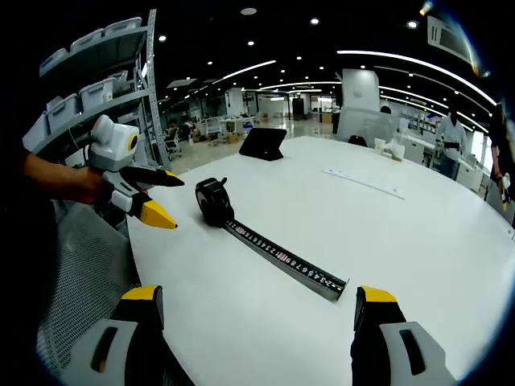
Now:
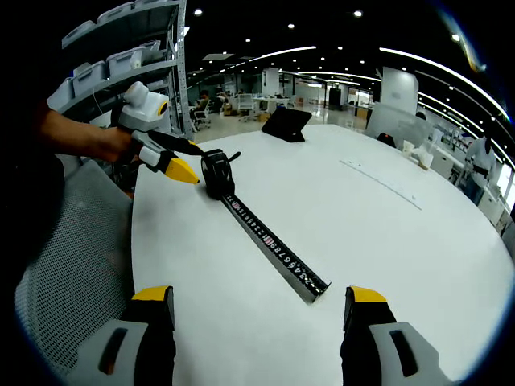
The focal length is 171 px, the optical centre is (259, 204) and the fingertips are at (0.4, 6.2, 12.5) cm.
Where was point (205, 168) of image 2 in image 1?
[203, 199]
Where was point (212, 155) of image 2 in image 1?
[208, 185]
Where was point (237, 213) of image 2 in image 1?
[244, 237]
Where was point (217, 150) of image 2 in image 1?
[211, 179]
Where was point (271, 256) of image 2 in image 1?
[289, 270]
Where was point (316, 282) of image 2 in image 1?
[336, 282]
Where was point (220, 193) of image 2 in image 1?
[222, 221]
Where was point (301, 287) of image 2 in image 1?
[324, 290]
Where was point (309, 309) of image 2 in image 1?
[333, 306]
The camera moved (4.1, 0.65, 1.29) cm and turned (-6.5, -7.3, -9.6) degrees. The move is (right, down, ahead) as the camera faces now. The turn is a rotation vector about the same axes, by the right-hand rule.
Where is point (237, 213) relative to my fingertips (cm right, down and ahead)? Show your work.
In image 1: (244, 237)
Lens distortion: small
Without the rotation = (244, 237) rotated by (6.5, 7.3, 9.6) degrees = (262, 216)
Shift in x = 262 − 237 = 25 px
Pixels from centre = 262 − 259 = 3 px
Depth = (focal length × move right − pixels from centre × move ahead) / shift = (171 × 4.1 − 3 × 1.29) / 25 = (701.1 − 3.87) / 25 = 697.23 / 25 = 27.9 cm
Right of the camera = (x − centre x) × depth / focal length = (237 − 259) × 27.9 / 171 = -3.6 cm
Down from the camera = (y − centre y) × depth / focal length = (213 − 204) × 27.9 / 171 = 1.5 cm
From the fingertips = (right, down, depth) − fingertips = (-3.6, 1.5, 27.9) − (0.4, 6.2, 12.5) = (-4.0, -4.7, 15.4) cm
Between the fingers? no
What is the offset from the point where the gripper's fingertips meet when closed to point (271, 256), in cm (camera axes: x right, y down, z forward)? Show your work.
In image 1: (289, 270)
Lens distortion: small
Without the rotation = (289, 270) rotated by (6.5, 7.3, 9.6) degrees = (301, 256)
Shift in x = 301 − 271 = 30 px
Pixels from centre = 301 − 259 = 42 px
Depth = (focal length × move right − pixels from centre × move ahead) / shift = (171 × 4.1 − 42 × 1.29) / 30 = (701.1 − 54.18) / 30 = 646.92 / 30 = 21.6 cm
Right of the camera ≈ 1.5 cm
Down from the camera ≈ 6.8 cm
From the fingertips = (right, down, depth) − fingertips = (1.5, 6.8, 21.6) − (0.4, 6.2, 12.5) = (1.1, 0.6, 9.1) cm
Between the fingers? no
